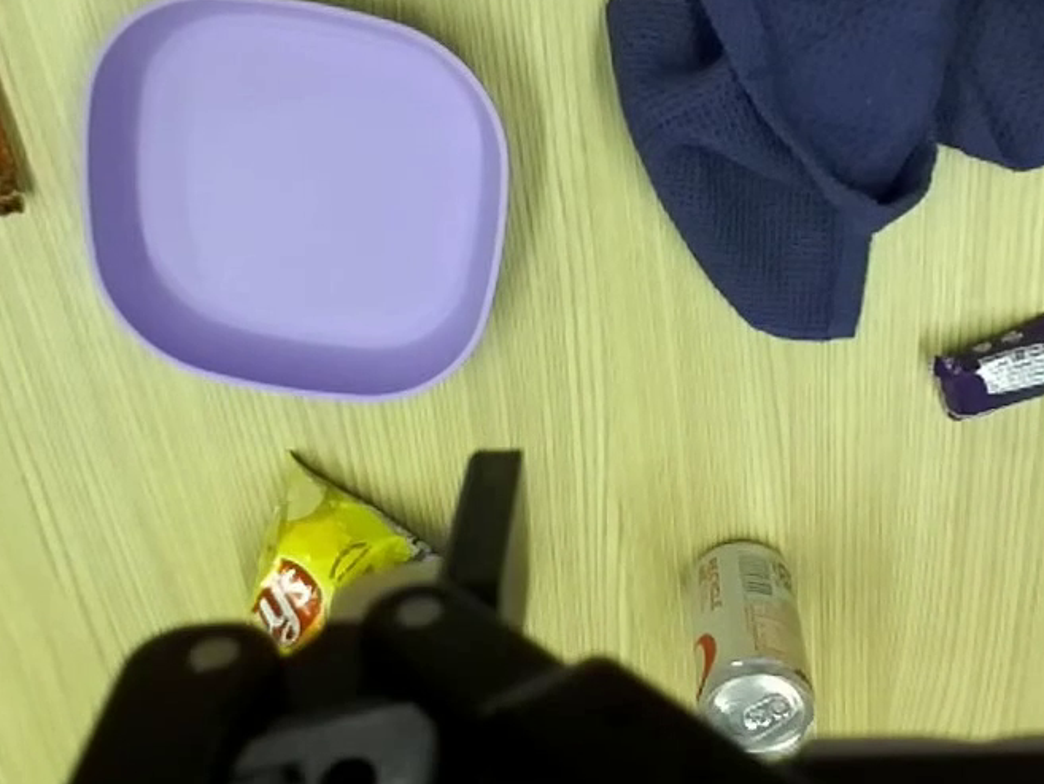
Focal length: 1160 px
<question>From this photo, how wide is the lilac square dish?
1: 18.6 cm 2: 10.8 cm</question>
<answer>1</answer>
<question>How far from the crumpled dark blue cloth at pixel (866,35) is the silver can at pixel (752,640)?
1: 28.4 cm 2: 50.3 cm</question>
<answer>1</answer>
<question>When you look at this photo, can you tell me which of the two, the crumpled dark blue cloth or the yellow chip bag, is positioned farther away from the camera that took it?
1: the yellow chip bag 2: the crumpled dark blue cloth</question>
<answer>1</answer>
